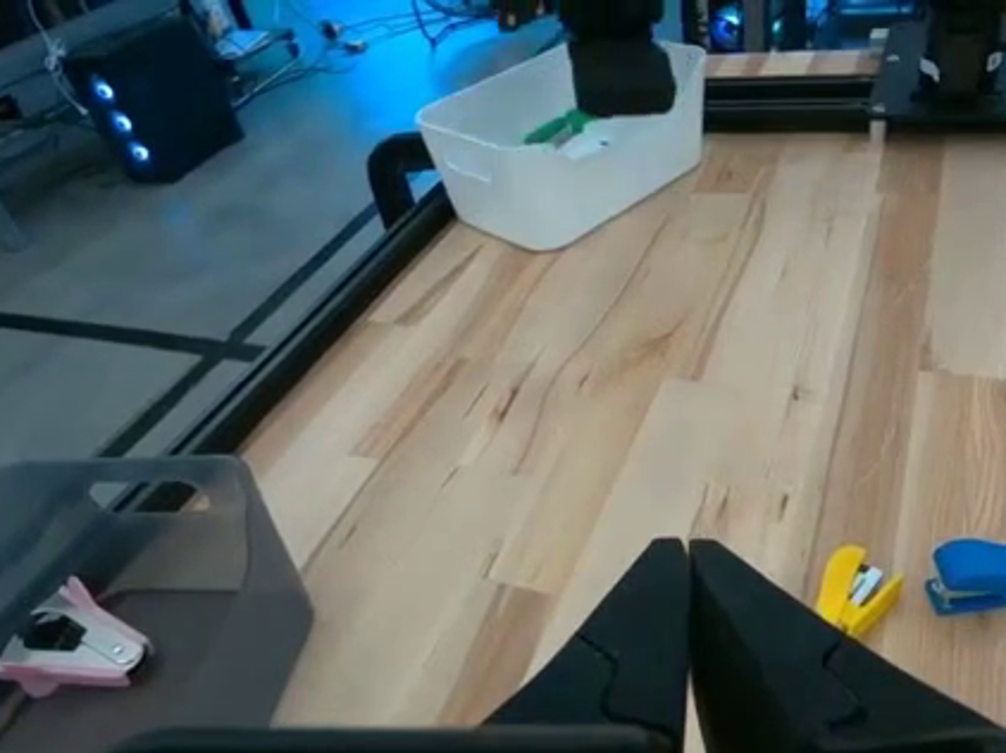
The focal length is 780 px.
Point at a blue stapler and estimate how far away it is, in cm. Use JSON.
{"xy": [985, 570], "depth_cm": 28.8}
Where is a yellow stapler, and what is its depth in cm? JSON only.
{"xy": [859, 592], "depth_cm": 29.9}
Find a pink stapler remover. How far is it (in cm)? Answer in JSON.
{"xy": [75, 646], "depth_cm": 32.5}
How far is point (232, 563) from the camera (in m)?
0.35
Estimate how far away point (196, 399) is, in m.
1.96
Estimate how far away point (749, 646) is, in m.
0.07
